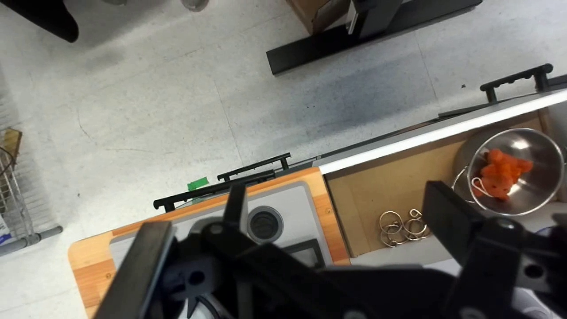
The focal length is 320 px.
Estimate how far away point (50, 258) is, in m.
1.124
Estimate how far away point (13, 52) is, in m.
1.100
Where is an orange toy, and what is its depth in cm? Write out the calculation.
Pixel: (501, 174)
Edges: (493, 196), (512, 156)
Apparent size = √((512 − 493)² + (196 − 156)²) = 44 px
Real size ≈ 6.0 cm
Depth = focal length × real size / apparent size = 320 × 6.0 / 44 = 43.6 cm
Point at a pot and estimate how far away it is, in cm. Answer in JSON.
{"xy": [545, 179], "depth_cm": 43.1}
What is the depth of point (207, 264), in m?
0.112
